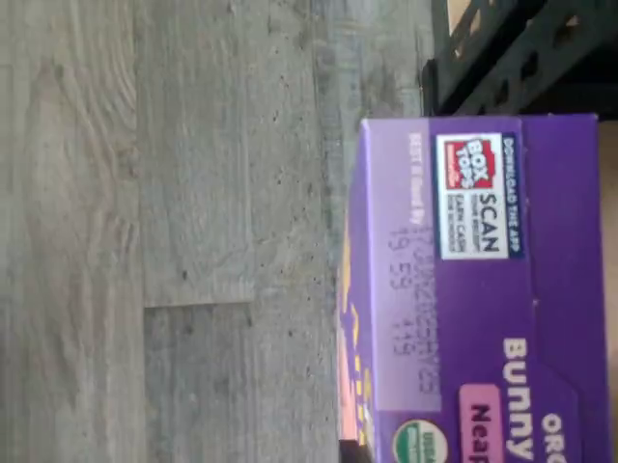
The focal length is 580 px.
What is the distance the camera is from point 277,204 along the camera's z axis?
18.10 inches

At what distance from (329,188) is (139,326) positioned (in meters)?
0.182

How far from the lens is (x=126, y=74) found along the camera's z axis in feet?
1.519

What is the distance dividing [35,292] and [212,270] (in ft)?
0.439

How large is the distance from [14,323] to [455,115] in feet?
1.169

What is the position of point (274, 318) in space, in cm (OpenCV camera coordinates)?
(-3.3, 6.0, 45.1)

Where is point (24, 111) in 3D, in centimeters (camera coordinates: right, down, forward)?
(-22.8, -10.2, 45.7)

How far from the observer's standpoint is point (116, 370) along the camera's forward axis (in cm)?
44.2

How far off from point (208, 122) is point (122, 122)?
6.7cm

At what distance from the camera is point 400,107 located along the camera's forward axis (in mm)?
473

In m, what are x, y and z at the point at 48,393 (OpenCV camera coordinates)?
(-0.201, 0.113, 0.438)

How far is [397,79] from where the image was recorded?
1.557 ft

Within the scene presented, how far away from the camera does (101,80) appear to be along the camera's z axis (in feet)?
1.515

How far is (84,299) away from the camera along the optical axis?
446mm

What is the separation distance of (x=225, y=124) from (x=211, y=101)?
0.021 metres

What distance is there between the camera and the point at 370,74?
0.474 metres

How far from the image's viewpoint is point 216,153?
18.14 inches
